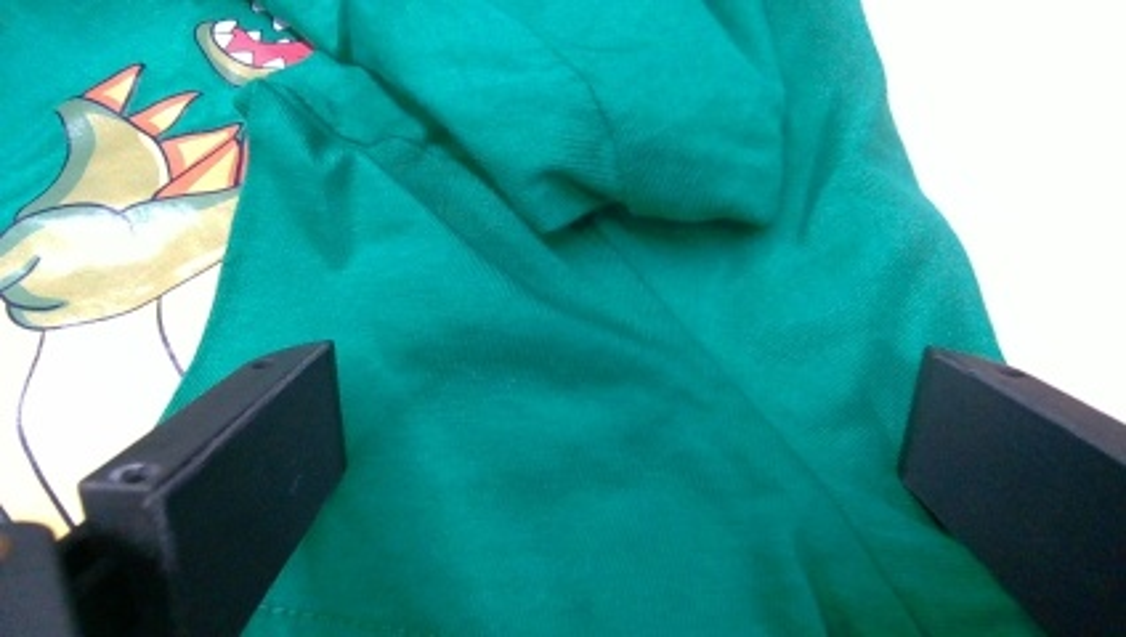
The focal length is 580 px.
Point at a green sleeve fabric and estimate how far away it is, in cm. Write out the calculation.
Location: (596, 226)
Opposite edges: (213, 318), (986, 315)
Apparent size = sqrt((986 - 213)**2 + (318 - 315)**2) = 773 px
True size ~ 11.8 cm
Distance = focal length * true size / apparent size = 580 * 11.8 / 773 = 8.9 cm
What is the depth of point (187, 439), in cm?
5.5
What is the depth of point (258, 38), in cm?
13.5
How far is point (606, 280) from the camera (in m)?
0.09
